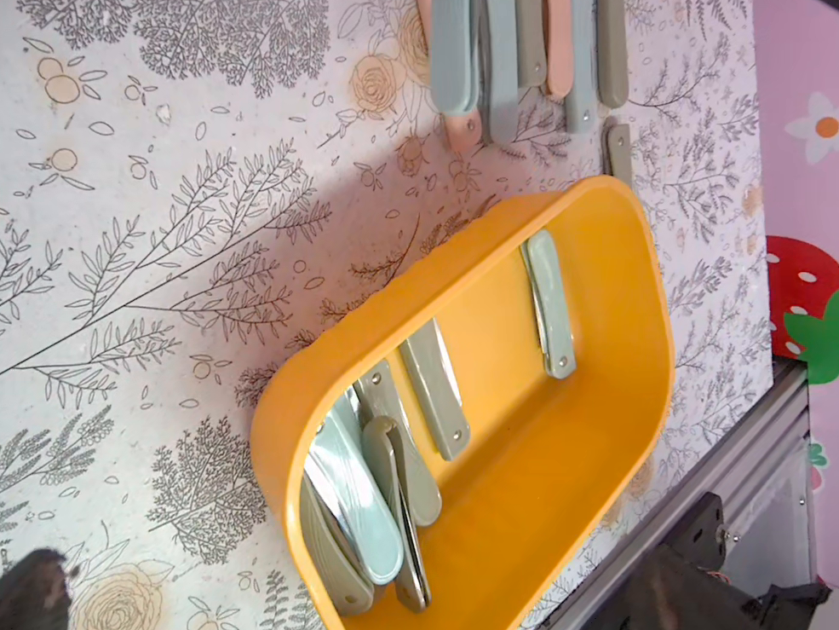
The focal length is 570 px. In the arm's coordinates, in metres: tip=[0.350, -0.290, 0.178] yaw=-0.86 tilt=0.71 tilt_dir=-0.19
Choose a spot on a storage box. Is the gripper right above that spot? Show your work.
Storage box: at (539, 494)
Spot straight below the gripper: (135, 362)
Offset right in the image ~ 0.210 m
Offset up in the image ~ -0.094 m
Image right, in the arm's axes = (cos(yaw), sin(yaw)) = (cos(-0.86), sin(-0.86)) = (0.652, -0.758)
Image up, in the arm's axes = (-sin(yaw), cos(yaw)) = (0.758, 0.652)
Move = offset right * image right + offset up * image up = 0.210 * (0.652, -0.758) + (-0.094) * (0.758, 0.652) = (0.066, -0.220) m
New position = tip + move = (0.350, -0.290) + (0.066, -0.220) = (0.416, -0.510) m
Length of the move = sqrt(0.066**2 + (-0.220)**2) = 0.230 m
Lined up (within 0.02 m)? 0.230 >= 0.02, so no
